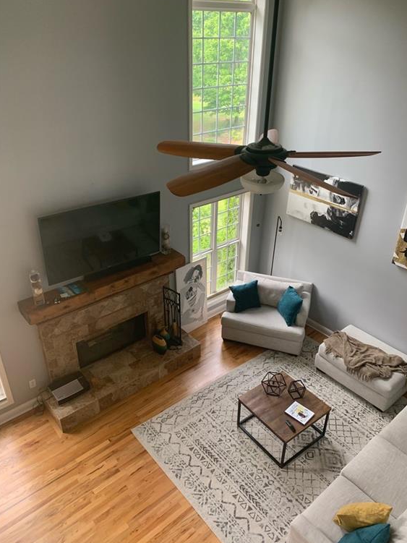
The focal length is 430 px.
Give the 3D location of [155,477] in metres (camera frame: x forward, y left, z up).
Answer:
(4.39, 0.49, -2.10)

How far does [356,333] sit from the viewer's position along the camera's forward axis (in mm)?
5691

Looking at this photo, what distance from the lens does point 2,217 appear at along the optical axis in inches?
161

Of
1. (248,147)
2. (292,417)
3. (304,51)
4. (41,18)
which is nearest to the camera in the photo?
(248,147)

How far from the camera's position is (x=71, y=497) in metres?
4.21

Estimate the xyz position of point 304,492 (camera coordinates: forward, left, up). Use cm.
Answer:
(424, -99, -217)

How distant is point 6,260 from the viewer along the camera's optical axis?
4.27 meters

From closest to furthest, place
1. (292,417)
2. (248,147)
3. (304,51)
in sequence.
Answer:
(248,147)
(292,417)
(304,51)

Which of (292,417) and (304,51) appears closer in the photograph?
(292,417)

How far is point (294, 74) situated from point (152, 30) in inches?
80.9

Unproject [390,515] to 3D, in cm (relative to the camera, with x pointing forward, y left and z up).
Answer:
(349, -151, -198)

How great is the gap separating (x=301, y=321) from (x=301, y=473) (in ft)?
6.50

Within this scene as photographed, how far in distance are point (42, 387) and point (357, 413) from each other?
3722 millimetres

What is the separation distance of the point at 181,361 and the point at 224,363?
59 cm

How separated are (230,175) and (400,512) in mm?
3177

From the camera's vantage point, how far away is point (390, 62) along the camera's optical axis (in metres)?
4.53

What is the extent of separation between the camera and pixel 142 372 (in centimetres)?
532

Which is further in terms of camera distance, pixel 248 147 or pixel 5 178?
pixel 5 178

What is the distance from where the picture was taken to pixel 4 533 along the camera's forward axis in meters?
3.92

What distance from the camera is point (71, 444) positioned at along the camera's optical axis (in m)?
4.71

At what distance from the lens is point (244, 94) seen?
5.84 metres

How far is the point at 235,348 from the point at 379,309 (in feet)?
6.45
